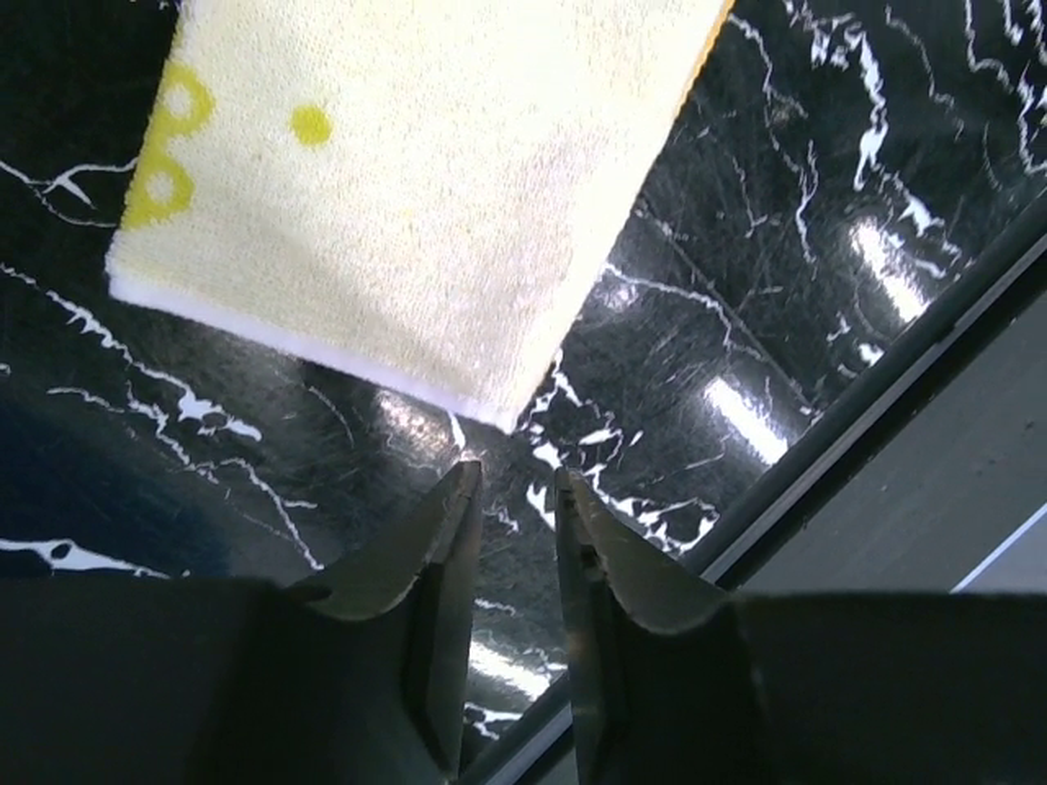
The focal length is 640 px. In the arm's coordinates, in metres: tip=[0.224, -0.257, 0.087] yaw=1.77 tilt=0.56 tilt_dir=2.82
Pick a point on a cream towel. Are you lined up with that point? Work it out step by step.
Cream towel: at (383, 188)
Going straight down, the gripper lands at: (471, 404)
Offset right in the picture ≈ -0.021 m
Offset up in the picture ≈ 0.061 m
Picture right, in the arm's axes = (cos(yaw), sin(yaw)) = (cos(1.77), sin(1.77)) = (-0.198, 0.980)
Picture up, in the arm's axes = (-sin(yaw), cos(yaw)) = (-0.980, -0.198)
Move = offset right × picture right + offset up × picture up = -0.021 × (-0.198, 0.980) + 0.061 × (-0.980, -0.198) = (-0.056, -0.033) m
Target = tip + move = (0.224, -0.257) + (-0.056, -0.033) = (0.168, -0.290) m
Length of the move = √((-0.056)² + (-0.033)²) = 0.065 m
Lined up (within 0.02 m)? 0.065 ≥ 0.02, so no
